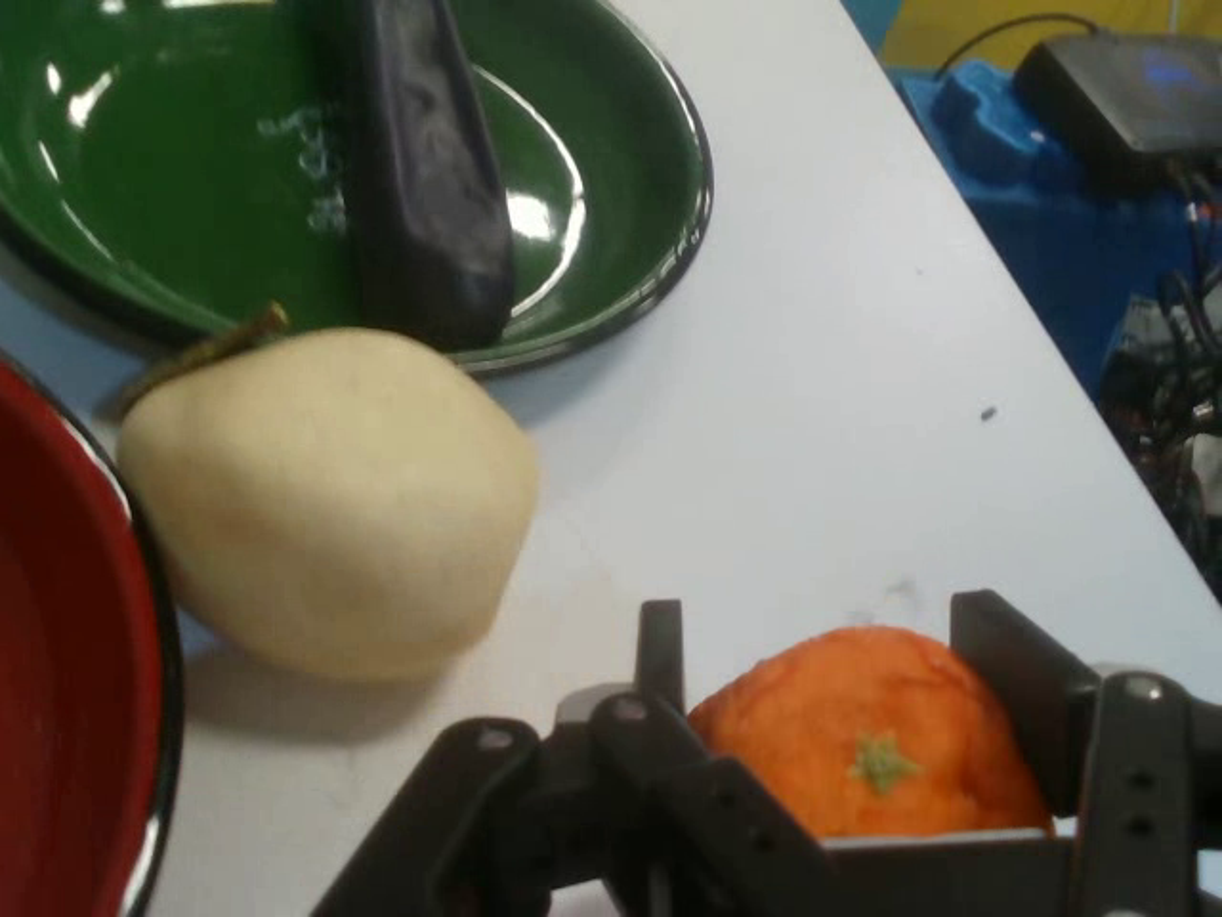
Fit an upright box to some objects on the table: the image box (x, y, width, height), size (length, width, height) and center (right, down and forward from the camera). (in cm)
1. pale yellow pear: [118, 329, 420, 351]; [8.6, 6.3, 5.8]; [-6.5, 1.4, 26.1] cm

